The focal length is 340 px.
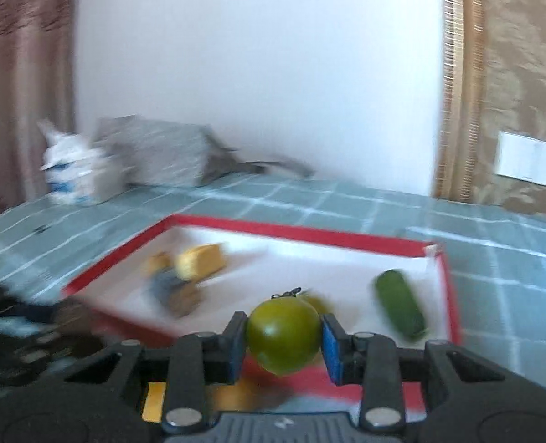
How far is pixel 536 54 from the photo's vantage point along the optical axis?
466mm

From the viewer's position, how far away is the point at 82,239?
1.394 feet

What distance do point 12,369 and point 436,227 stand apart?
20.16 inches

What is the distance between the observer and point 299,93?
79.3cm

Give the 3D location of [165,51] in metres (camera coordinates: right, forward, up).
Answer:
(-0.323, 0.895, 0.514)

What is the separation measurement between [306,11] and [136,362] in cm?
84.8

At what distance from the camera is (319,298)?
0.255m

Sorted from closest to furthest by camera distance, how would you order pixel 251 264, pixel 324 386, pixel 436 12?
pixel 324 386, pixel 251 264, pixel 436 12

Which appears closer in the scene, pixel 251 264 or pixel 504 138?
pixel 251 264

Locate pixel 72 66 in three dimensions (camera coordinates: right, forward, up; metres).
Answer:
(-0.783, 1.057, 0.612)

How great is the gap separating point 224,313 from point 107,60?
43.17 inches

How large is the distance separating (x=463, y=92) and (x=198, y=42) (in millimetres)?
695

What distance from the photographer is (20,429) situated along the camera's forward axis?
0.132ft

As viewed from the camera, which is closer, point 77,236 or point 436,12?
point 77,236

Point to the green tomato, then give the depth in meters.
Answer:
[283,339], 0.123 meters

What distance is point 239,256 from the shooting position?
378 mm

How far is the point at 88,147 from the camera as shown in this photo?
559 millimetres

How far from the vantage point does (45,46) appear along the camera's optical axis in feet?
3.014
